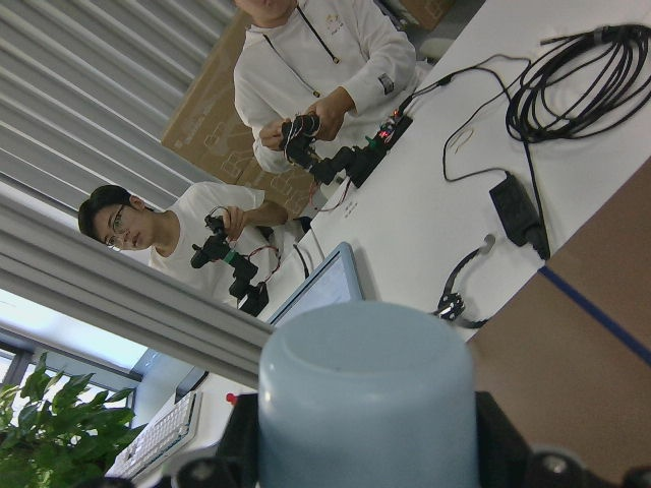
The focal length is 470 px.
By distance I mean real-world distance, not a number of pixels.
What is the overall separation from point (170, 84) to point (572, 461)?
3322mm

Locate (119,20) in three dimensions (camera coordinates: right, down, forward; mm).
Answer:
(-1256, -1349, 2847)

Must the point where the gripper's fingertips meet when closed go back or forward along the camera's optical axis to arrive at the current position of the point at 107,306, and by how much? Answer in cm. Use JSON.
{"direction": "forward", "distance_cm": 24.0}

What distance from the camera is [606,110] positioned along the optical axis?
0.657 metres

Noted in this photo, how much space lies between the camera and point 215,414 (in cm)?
112.2

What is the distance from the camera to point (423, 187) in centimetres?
91.7

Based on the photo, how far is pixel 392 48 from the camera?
1.371 metres

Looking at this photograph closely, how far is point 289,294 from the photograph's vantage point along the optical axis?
112.6 centimetres

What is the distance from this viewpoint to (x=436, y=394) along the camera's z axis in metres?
0.106

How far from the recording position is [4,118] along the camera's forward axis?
2.918m

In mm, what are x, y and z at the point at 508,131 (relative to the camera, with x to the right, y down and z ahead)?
(305, -190, 800)

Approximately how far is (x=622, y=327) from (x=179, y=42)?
3.103m

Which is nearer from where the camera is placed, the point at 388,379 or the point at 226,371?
the point at 388,379

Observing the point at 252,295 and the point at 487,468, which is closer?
the point at 487,468

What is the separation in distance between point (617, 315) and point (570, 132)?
13.56 inches

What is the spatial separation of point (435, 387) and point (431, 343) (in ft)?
0.049

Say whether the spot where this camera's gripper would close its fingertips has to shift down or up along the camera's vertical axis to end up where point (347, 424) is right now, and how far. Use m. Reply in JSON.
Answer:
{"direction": "up", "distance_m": 0.018}

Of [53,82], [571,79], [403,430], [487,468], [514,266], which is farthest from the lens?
[53,82]

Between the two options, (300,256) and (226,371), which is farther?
(300,256)

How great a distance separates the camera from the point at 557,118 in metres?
0.710

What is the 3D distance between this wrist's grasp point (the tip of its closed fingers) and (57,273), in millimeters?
314

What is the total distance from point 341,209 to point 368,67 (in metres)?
0.472

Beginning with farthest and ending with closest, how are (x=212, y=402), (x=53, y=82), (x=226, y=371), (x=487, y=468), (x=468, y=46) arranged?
(x=53, y=82) → (x=212, y=402) → (x=468, y=46) → (x=226, y=371) → (x=487, y=468)

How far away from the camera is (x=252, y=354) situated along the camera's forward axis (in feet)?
1.517

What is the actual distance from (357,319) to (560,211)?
0.603 meters

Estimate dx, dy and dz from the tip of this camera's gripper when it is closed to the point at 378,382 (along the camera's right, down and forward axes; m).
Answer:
(0.000, -0.027, -0.056)

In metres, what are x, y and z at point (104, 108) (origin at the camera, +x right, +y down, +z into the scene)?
(-1.432, -0.872, 3.030)
